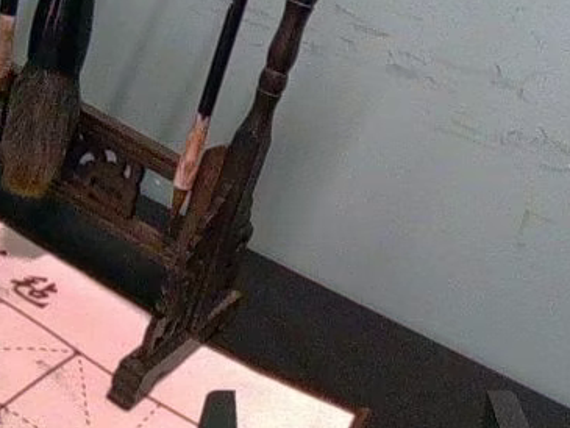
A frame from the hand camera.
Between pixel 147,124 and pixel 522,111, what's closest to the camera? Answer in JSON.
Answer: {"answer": "pixel 522,111"}
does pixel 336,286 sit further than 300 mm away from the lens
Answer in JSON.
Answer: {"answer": true}
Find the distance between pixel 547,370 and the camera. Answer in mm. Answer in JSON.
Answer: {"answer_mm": 420}
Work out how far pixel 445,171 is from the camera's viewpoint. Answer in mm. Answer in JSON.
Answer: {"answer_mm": 405}
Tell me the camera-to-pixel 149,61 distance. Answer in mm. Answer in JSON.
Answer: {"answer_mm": 442}
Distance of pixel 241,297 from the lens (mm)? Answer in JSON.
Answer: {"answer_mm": 376}
